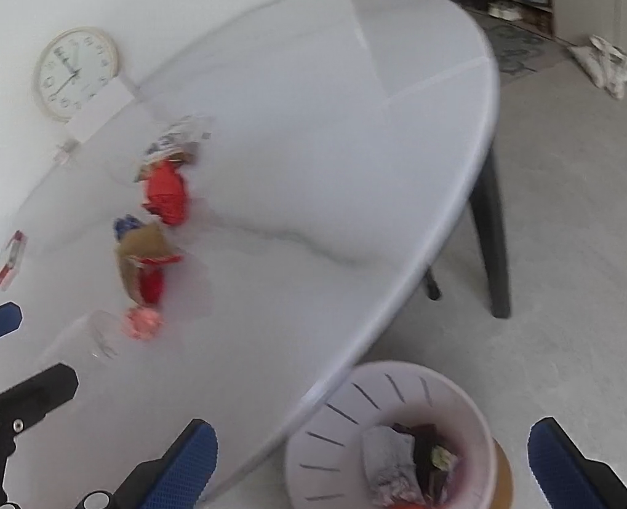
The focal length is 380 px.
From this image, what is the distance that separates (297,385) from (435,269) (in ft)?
2.985

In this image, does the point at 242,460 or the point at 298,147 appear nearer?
the point at 242,460

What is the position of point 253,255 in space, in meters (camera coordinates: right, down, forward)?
(-0.050, 0.000, 0.316)

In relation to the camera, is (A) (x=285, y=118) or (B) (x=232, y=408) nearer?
(B) (x=232, y=408)

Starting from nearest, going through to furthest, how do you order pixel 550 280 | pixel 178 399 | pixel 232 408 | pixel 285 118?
1. pixel 232 408
2. pixel 178 399
3. pixel 285 118
4. pixel 550 280

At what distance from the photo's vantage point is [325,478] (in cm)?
45.9

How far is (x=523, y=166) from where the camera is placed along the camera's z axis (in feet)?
3.764

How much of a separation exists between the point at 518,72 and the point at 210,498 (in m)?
1.914

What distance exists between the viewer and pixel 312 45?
21.05 inches

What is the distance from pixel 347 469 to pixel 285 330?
0.378m

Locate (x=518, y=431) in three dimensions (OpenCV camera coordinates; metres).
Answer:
(0.481, 0.413, 0.728)

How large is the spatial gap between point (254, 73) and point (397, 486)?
0.695 m

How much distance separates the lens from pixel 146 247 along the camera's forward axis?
0.328 m

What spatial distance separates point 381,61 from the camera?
42.4 centimetres

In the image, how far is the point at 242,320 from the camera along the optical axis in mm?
284

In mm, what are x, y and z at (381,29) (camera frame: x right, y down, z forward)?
(85, -342, 489)

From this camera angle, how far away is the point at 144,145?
0.588 metres

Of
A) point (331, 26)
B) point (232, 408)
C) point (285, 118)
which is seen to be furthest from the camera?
point (331, 26)

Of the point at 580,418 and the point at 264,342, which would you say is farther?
the point at 580,418

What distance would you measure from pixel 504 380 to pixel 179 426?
0.820m

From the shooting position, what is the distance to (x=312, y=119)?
0.399 metres

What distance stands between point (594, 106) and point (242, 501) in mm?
1955

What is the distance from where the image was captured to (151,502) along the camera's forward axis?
0.066 metres
